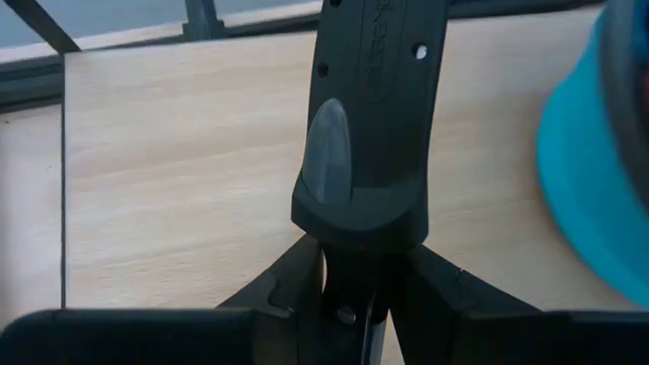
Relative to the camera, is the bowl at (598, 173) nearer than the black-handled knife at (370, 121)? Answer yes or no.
no

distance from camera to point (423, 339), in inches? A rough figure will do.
3

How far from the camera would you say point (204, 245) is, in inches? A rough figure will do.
6

